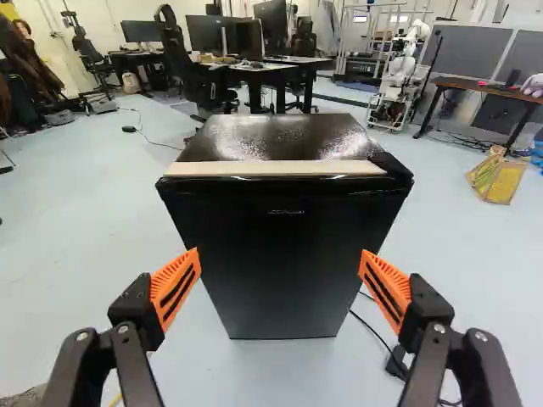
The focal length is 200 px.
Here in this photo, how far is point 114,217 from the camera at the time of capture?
146.6 centimetres

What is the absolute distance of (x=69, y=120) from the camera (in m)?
3.243

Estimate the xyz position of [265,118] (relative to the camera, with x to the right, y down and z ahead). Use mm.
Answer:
(-48, -295, 625)

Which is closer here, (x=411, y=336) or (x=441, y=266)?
(x=411, y=336)

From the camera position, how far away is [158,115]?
3339mm

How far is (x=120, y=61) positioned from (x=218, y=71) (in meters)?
4.464

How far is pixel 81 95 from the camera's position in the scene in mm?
3407

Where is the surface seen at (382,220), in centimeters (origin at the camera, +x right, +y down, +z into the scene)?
(21.1, 1.4, 42.0)

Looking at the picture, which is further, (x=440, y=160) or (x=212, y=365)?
(x=440, y=160)

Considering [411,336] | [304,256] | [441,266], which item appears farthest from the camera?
[441,266]

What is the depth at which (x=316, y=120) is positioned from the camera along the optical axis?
605mm

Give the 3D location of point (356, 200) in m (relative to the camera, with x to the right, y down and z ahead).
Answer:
(0.145, -0.025, 0.387)

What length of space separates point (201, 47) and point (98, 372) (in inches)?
112.80

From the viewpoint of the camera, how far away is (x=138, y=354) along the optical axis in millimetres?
92

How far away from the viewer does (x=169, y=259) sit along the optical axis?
118.0cm

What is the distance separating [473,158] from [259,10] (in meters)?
2.915

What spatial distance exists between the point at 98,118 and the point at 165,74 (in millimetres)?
1956

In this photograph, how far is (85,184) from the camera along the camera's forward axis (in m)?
1.808

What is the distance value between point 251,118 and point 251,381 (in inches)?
37.10

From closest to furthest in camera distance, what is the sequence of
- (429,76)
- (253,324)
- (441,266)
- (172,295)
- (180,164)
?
1. (172,295)
2. (180,164)
3. (253,324)
4. (441,266)
5. (429,76)

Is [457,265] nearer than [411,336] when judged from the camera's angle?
No

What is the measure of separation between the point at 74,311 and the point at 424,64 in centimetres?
377.5

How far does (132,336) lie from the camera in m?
0.100
